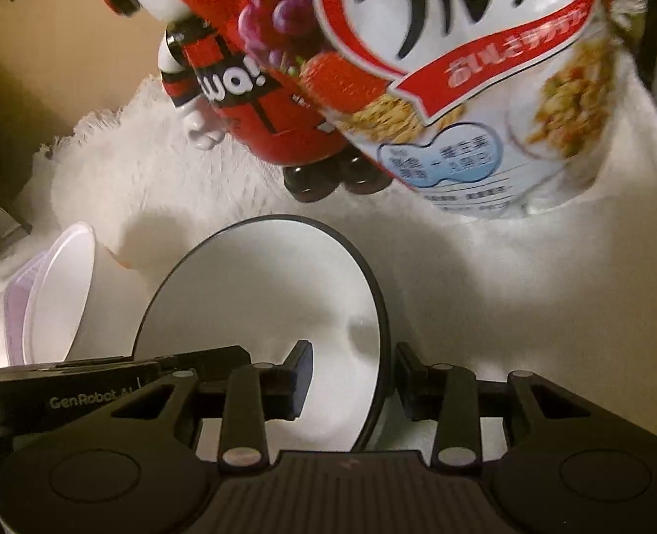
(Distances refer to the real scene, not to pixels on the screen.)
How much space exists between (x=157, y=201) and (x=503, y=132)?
0.307m

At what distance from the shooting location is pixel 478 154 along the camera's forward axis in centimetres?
14.9

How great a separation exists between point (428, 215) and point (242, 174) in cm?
16.7

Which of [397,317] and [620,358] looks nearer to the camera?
[620,358]

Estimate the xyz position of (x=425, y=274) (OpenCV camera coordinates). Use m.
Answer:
(0.054, 0.004, 0.202)

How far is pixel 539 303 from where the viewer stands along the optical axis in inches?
6.45

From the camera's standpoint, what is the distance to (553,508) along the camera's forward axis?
0.123 ft

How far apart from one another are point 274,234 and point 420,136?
3.09 inches

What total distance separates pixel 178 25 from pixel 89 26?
0.742 feet

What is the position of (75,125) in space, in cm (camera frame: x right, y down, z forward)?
(-33.4, -18.2, 36.6)

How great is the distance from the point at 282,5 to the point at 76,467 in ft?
0.492

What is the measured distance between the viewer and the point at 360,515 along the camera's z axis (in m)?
0.043

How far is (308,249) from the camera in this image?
0.528 feet

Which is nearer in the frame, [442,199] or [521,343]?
[521,343]

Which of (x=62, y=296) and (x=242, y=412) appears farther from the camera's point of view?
(x=62, y=296)

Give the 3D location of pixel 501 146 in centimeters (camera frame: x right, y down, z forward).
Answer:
(7.7, -5.4, 14.4)

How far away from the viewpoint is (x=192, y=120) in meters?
0.212

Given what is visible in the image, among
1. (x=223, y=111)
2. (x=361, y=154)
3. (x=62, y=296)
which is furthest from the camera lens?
(x=62, y=296)

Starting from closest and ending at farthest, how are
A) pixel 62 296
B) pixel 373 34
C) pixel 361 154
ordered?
1. pixel 373 34
2. pixel 361 154
3. pixel 62 296

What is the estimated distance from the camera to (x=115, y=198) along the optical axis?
0.342 meters

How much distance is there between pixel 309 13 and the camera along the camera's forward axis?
0.373 ft

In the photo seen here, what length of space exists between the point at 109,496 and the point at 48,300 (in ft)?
1.152

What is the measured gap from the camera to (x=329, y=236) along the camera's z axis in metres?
0.154
